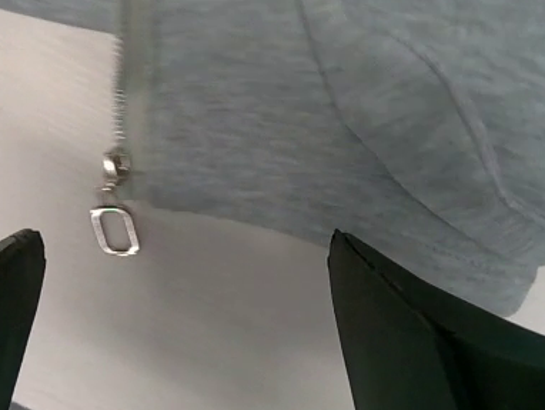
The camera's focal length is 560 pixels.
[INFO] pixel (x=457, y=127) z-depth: 7.6 inches.
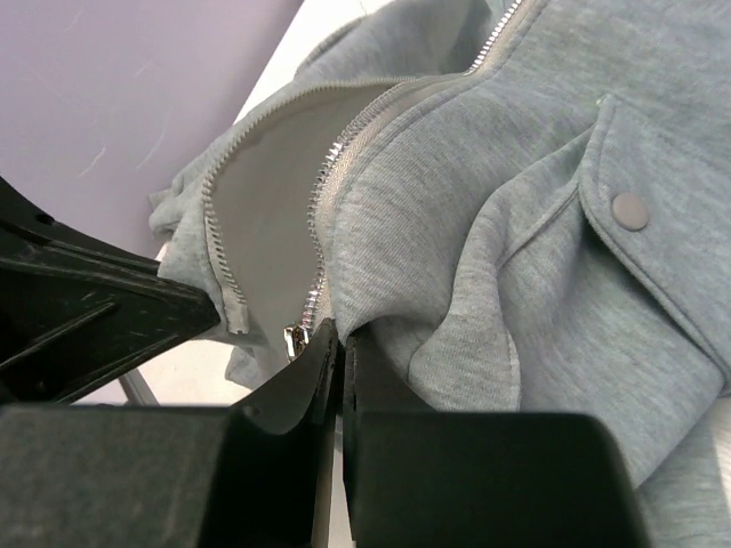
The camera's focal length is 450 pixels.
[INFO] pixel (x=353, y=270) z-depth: 5.2 inches.
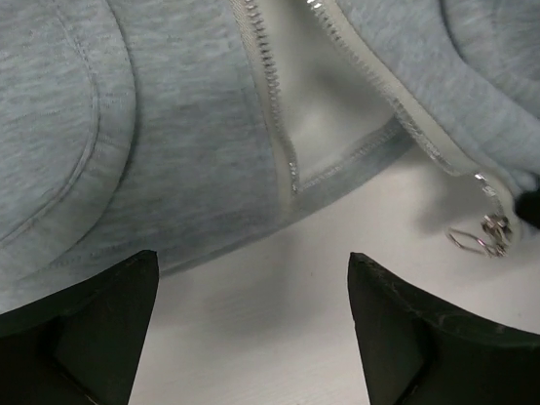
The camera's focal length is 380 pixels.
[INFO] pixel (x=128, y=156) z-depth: 6.3 inches.
